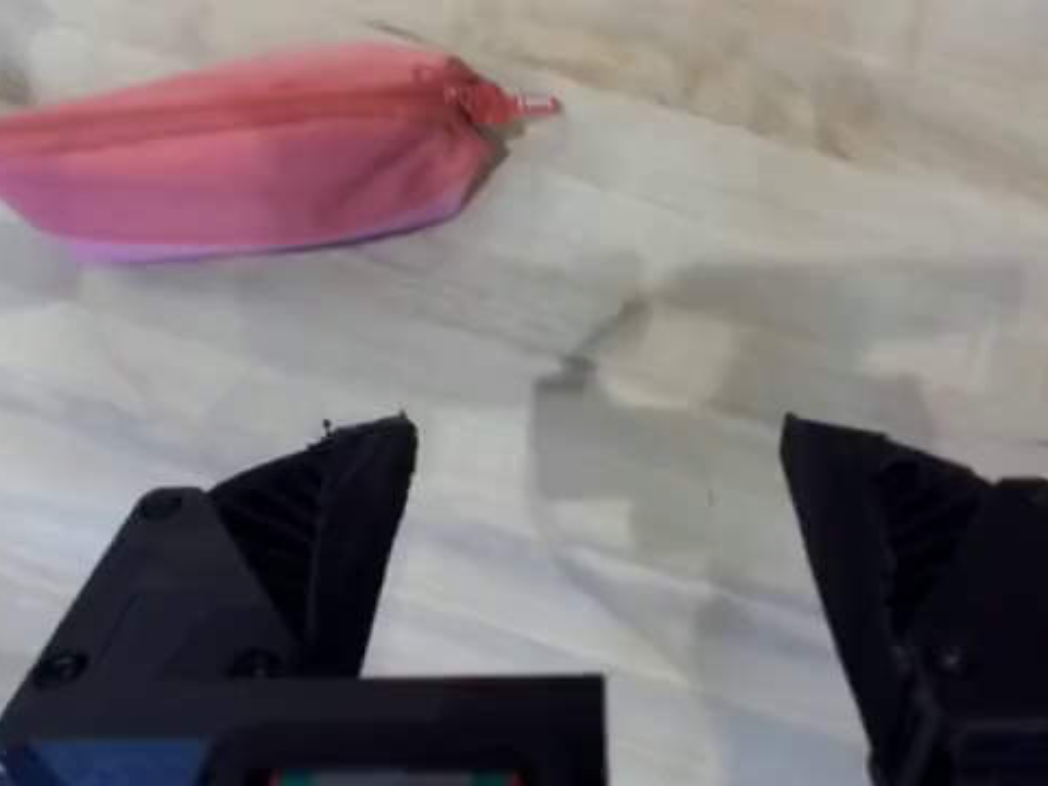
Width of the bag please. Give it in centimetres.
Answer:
8
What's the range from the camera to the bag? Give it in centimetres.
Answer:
32
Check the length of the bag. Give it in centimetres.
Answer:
25
